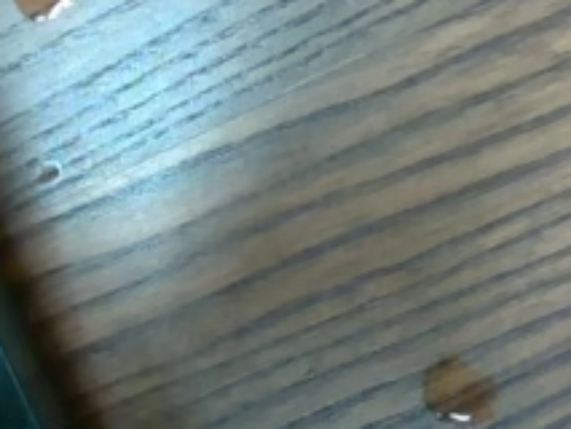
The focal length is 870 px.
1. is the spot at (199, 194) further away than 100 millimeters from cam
yes
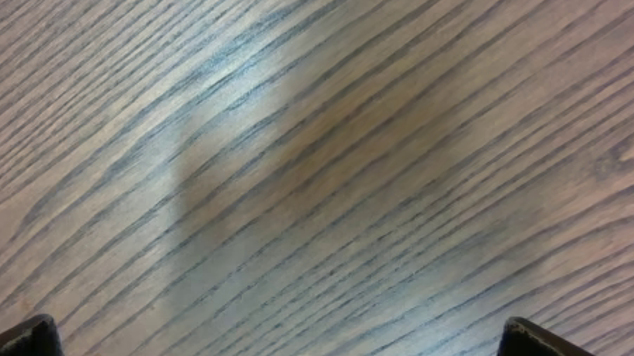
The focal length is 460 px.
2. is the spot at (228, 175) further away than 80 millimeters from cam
yes
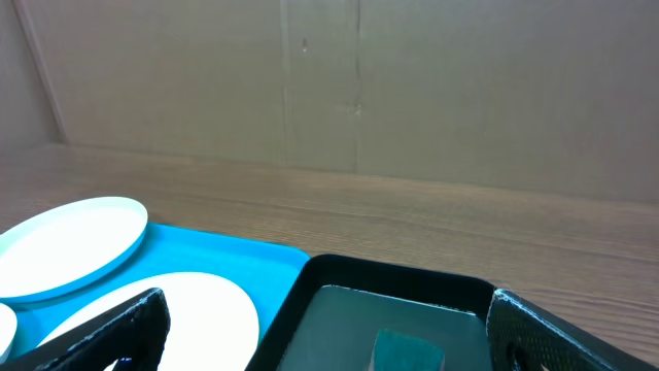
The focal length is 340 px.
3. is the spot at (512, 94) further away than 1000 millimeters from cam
no
